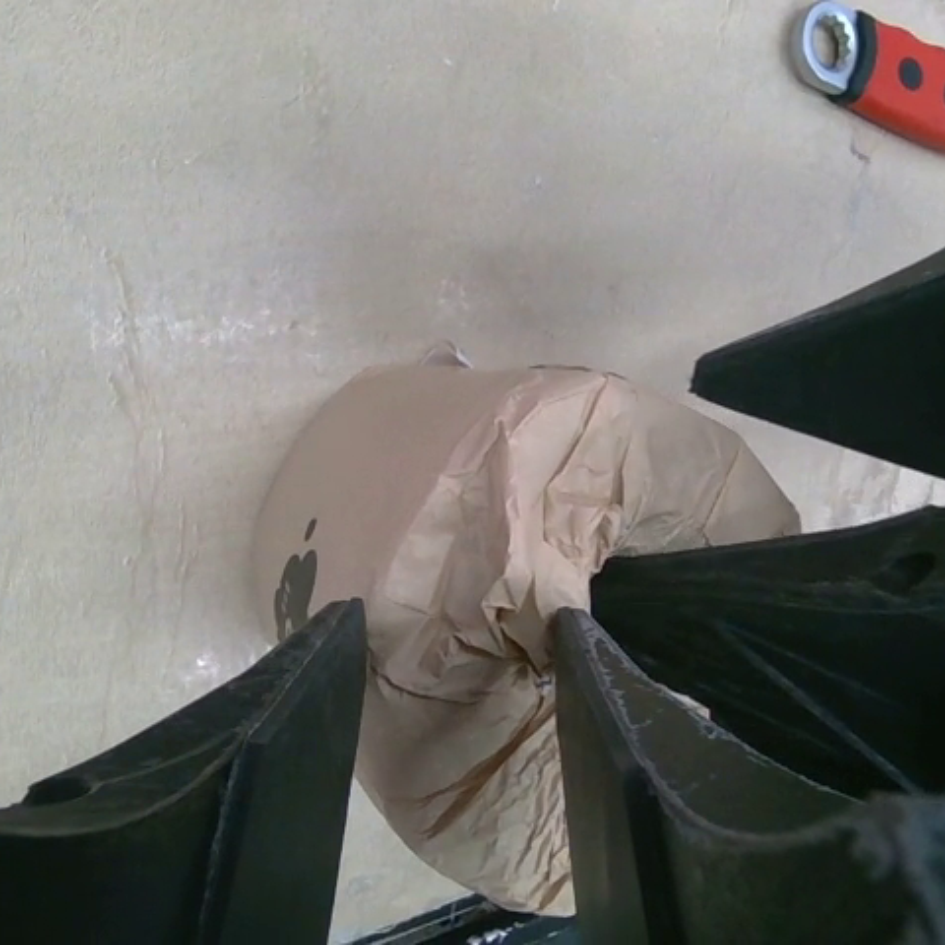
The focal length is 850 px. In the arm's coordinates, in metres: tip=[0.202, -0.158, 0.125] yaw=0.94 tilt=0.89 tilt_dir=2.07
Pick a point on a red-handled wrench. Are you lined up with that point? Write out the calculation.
Red-handled wrench: pixel (892, 77)
Going straight down, the gripper lands at: (459, 616)
Gap right in the image: about 0.233 m
Gap up in the image: about 0.170 m
Image right, in the arm's axes = (cos(yaw), sin(yaw)) = (cos(0.94), sin(0.94)) = (0.590, 0.808)
Image up, in the arm's axes = (-sin(yaw), cos(yaw)) = (-0.808, 0.590)
Move = gap right * image right + gap up * image up = 0.233 * (0.590, 0.808) + 0.170 * (-0.808, 0.590) = (0.000, 0.289) m
Target = tip + move = (0.202, -0.158) + (0.000, 0.289) = (0.202, 0.131) m
Distance to move = sqrt(0.000^2 + 0.289^2) = 0.289 m
Lined up (within 0.02 m)? 0.289 >= 0.02, so no
